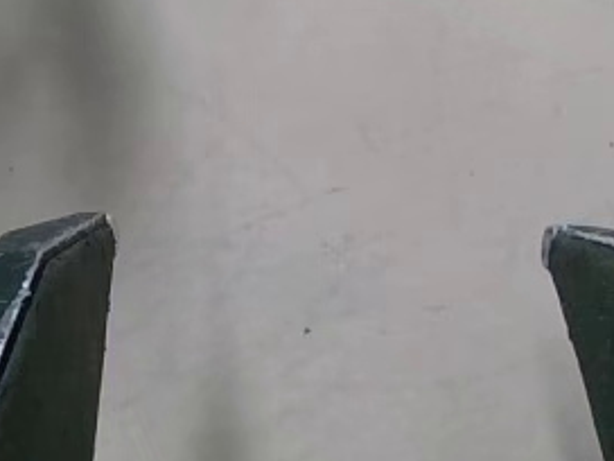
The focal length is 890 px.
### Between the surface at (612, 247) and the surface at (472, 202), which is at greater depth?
surface at (472, 202)

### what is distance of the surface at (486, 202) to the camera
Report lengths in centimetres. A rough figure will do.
18

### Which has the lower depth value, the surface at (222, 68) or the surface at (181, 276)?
surface at (181, 276)

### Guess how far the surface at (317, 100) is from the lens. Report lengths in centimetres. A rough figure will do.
19

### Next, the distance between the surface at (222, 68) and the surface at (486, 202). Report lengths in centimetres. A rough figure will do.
6

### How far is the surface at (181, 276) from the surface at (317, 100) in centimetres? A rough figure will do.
5

